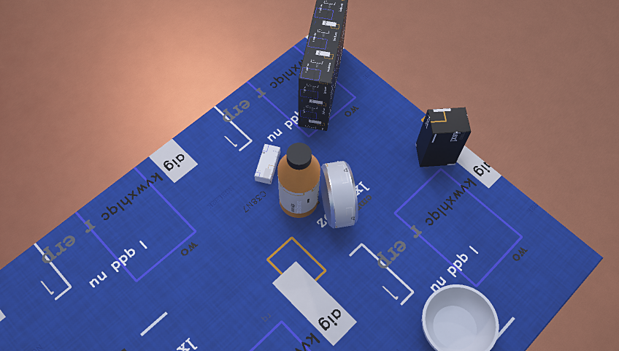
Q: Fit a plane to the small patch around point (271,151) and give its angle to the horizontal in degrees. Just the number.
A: 0
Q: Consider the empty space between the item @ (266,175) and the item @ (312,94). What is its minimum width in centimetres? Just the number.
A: 5
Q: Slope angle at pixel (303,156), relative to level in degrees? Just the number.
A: 0
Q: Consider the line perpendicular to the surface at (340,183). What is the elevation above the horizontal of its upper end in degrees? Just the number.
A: 83
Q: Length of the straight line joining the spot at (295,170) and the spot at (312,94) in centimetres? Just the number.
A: 13
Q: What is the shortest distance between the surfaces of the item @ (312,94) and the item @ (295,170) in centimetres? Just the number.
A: 9
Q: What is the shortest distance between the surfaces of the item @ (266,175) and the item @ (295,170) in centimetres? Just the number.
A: 2
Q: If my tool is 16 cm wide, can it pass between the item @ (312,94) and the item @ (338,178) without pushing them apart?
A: No
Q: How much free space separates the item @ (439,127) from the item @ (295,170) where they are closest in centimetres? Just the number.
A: 15
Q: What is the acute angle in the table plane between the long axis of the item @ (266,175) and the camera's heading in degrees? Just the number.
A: 11
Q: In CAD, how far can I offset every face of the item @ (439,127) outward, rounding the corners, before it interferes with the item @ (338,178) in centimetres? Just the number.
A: 11
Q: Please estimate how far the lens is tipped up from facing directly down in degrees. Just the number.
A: 27
